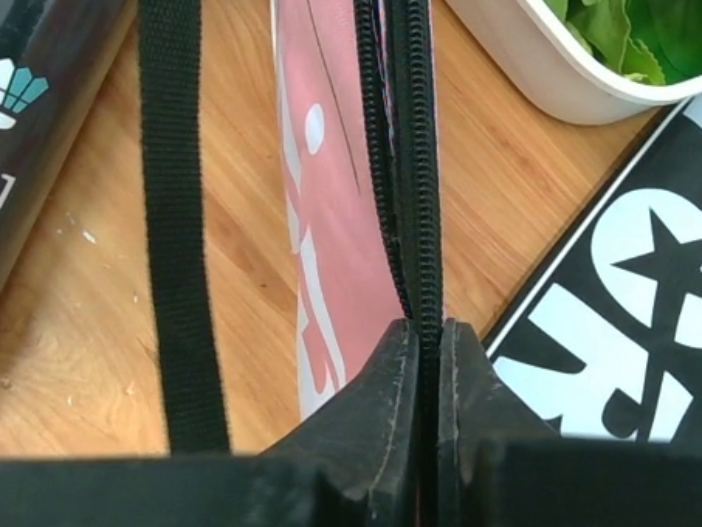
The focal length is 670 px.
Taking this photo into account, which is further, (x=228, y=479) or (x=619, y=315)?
(x=619, y=315)

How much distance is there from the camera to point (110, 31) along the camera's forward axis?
0.333 m

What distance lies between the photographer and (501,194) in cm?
39.9

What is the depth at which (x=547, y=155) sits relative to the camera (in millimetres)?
416

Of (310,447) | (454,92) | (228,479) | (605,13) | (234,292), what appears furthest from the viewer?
(454,92)

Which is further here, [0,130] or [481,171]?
[481,171]

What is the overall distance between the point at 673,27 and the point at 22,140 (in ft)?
1.178

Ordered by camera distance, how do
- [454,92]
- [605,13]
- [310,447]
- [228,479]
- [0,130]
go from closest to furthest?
1. [228,479]
2. [310,447]
3. [0,130]
4. [605,13]
5. [454,92]

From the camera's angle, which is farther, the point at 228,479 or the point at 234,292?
the point at 234,292

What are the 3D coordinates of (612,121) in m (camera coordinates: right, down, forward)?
(0.168, -0.091, 0.408)

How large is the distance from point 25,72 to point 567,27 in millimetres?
281

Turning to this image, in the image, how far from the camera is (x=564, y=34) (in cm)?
34.4

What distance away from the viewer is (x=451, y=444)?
81mm

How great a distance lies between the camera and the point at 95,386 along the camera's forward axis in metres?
0.318

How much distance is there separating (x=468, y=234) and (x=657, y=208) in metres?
0.120

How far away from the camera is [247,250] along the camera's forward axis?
1.162ft

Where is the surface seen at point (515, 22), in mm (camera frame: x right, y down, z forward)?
(95, -138, 372)

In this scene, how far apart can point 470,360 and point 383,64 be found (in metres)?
0.060

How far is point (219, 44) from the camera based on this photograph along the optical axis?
1.281ft

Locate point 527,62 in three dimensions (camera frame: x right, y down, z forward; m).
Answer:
(0.106, -0.120, 0.387)

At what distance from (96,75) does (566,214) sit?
27.2 centimetres

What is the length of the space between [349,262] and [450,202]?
21.5 centimetres

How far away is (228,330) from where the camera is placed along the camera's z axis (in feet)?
1.111
